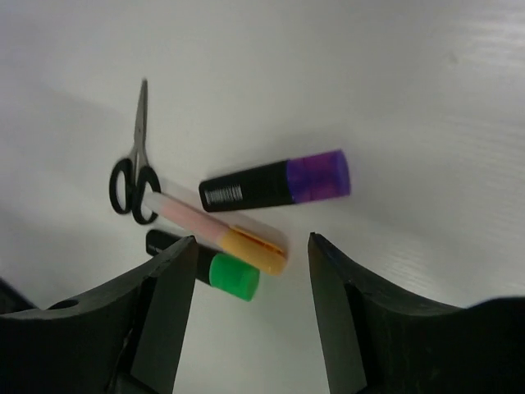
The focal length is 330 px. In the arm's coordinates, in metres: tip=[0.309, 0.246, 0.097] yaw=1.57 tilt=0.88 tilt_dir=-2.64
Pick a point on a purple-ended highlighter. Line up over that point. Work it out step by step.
Purple-ended highlighter: at (310, 178)
Spot straight below the gripper: (307, 217)
Offset right in the picture ≈ 0.009 m
Offset up in the picture ≈ 0.026 m
Picture right, in the arm's axes = (cos(yaw), sin(yaw)) = (cos(1.57), sin(1.57)) = (0.001, 1.000)
Picture up, in the arm's axes = (-sin(yaw), cos(yaw)) = (-1.000, 0.001)
Move = offset right × picture right + offset up × picture up = 0.009 × (0.001, 1.000) + 0.026 × (-1.000, 0.001) = (-0.026, 0.009) m
Target = tip + move = (0.309, 0.246) + (-0.026, 0.009) = (0.283, 0.255) m
Distance to move = √((-0.026)² + 0.009²) = 0.028 m
Lined up already (within 0.02 m)? 0.028 ≥ 0.02, so no
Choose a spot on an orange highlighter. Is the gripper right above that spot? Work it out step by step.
Orange highlighter: at (238, 242)
Spot straight below the gripper: (307, 217)
Offset right in the picture ≈ -0.042 m
Offset up in the picture ≈ -0.017 m
Picture right, in the arm's axes = (cos(yaw), sin(yaw)) = (cos(1.57), sin(1.57)) = (0.001, 1.000)
Picture up, in the arm's axes = (-sin(yaw), cos(yaw)) = (-1.000, 0.001)
Move = offset right × picture right + offset up × picture up = -0.042 × (0.001, 1.000) + (-0.017) × (-1.000, 0.001) = (0.017, -0.042) m
Target = tip + move = (0.309, 0.246) + (0.017, -0.042) = (0.326, 0.204) m
Distance to move = √(0.017² + (-0.042)²) = 0.045 m
Lined up (within 0.02 m)? 0.045 ≥ 0.02, so no
